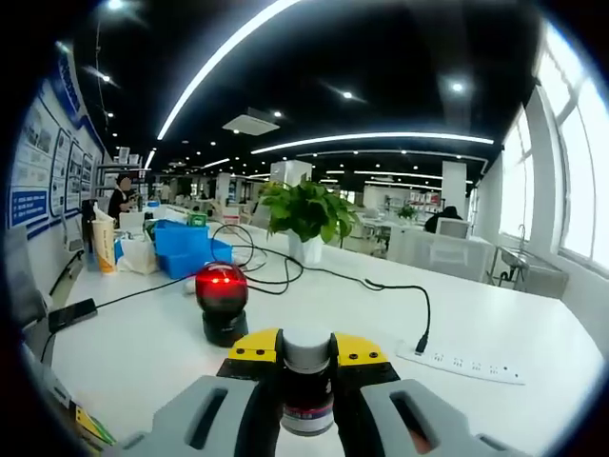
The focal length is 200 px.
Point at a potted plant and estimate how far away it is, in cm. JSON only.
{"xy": [307, 214], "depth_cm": 69.0}
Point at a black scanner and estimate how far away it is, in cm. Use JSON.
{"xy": [221, 303], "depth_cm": 27.1}
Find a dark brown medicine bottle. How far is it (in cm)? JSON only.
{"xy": [307, 393], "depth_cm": 8.7}
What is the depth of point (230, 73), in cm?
207.6
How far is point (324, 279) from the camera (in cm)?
63.0
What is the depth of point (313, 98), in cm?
281.1
